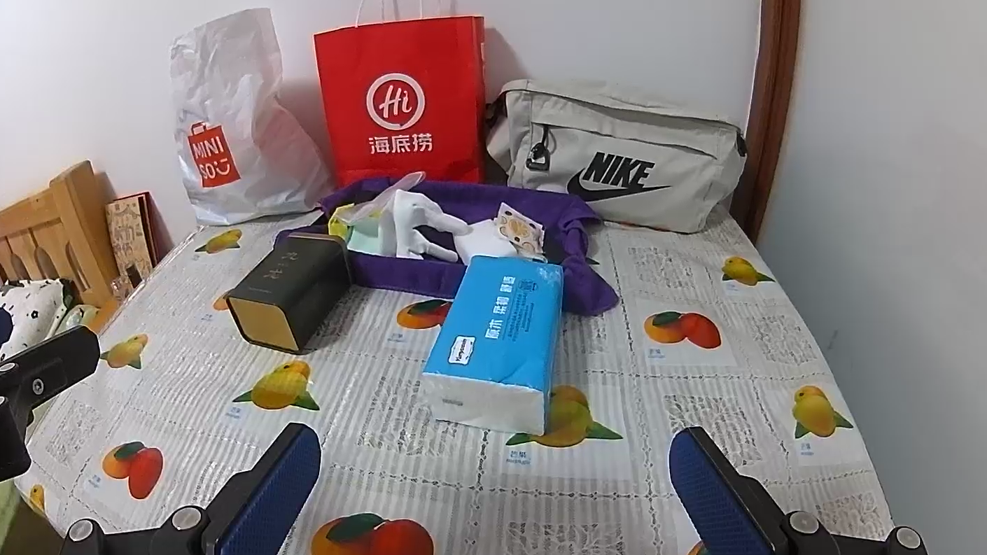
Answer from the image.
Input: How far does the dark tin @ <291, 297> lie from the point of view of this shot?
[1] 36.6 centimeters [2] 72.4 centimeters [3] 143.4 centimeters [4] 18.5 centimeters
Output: 1
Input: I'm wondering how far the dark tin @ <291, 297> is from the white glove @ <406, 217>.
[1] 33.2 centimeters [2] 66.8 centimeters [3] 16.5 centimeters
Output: 3
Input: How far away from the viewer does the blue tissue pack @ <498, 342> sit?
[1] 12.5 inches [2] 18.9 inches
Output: 1
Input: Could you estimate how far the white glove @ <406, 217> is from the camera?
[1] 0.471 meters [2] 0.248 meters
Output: 1
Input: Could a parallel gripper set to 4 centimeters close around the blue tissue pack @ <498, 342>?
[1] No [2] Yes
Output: 1
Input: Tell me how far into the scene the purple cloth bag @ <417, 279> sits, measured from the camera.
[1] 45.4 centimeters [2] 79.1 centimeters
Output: 1
